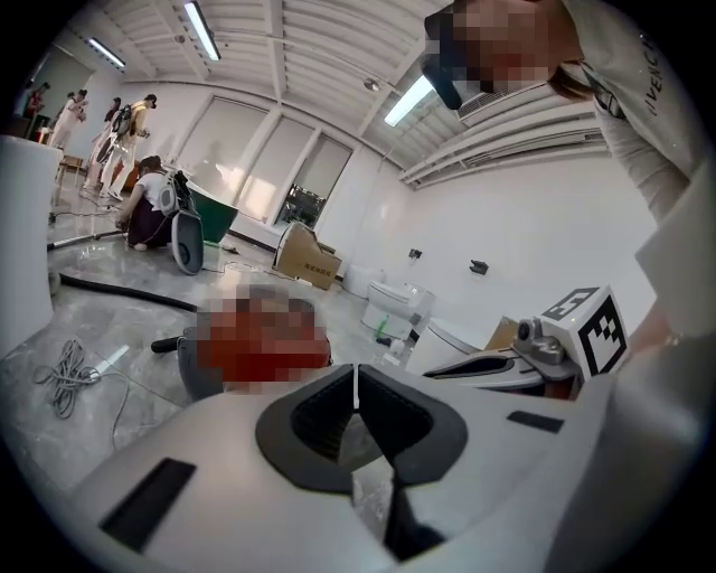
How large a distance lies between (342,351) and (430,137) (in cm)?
333.3

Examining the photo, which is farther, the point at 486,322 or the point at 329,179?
the point at 329,179

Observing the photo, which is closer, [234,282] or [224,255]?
[234,282]

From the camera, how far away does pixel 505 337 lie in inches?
19.64

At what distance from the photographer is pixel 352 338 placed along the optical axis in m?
1.337

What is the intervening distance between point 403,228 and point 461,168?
4.921 feet

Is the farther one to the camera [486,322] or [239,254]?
[239,254]

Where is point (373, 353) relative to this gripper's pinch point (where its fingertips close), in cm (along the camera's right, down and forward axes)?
(12.1, 48.6, 113.7)

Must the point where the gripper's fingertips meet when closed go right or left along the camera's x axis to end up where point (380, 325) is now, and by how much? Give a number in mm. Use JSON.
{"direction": "right", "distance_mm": 225}

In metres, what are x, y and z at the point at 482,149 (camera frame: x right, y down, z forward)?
(1.620, -1.725, 1.516)

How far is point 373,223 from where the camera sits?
338.9 centimetres

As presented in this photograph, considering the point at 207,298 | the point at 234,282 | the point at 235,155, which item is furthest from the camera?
the point at 235,155

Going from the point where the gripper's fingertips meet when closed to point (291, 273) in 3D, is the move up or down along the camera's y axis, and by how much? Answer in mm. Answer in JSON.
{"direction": "up", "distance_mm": 181}

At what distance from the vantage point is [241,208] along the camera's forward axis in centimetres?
277.6

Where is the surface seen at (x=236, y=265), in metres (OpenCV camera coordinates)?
(-1.248, -0.185, 1.543)

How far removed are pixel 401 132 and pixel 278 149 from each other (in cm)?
236.1

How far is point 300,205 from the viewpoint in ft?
10.210

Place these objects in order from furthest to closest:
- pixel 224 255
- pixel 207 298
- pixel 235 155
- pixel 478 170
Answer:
pixel 235 155
pixel 478 170
pixel 224 255
pixel 207 298

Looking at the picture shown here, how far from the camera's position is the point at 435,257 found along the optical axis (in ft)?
7.198

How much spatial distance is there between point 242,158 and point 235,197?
0.796 meters

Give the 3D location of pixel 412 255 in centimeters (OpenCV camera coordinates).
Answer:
(89.4, -44.8, 261.3)

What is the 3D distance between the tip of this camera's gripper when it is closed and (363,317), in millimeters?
1749

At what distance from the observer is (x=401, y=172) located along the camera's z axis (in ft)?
10.527

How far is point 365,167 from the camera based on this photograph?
3074 mm

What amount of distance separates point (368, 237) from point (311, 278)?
1.742 meters

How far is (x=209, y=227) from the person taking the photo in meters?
1.601

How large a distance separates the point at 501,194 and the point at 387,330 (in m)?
2.114
